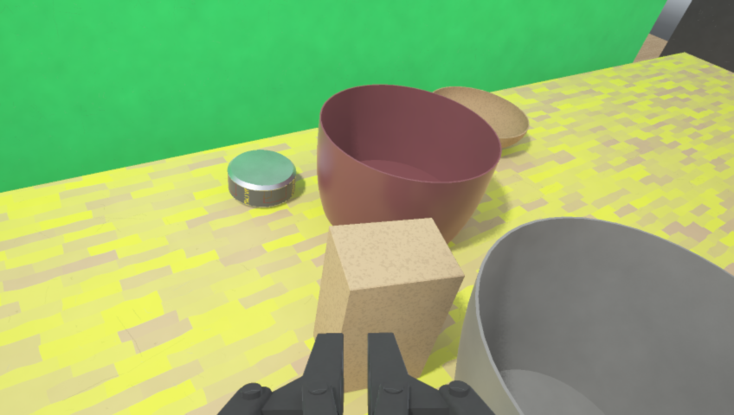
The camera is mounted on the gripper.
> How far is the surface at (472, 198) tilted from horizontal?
88 degrees
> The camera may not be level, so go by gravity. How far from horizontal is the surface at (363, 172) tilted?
90 degrees
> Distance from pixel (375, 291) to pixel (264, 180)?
28.9 centimetres
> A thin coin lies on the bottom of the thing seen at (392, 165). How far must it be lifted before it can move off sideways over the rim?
11.4 centimetres
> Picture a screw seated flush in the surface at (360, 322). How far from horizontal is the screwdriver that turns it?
0 degrees
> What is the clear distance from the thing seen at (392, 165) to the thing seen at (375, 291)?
8.0 centimetres
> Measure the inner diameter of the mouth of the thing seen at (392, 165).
21.2 centimetres
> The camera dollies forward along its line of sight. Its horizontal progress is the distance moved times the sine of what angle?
51 degrees
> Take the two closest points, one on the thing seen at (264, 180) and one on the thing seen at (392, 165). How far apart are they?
2.8 centimetres
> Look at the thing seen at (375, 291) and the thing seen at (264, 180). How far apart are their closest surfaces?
18.9 centimetres
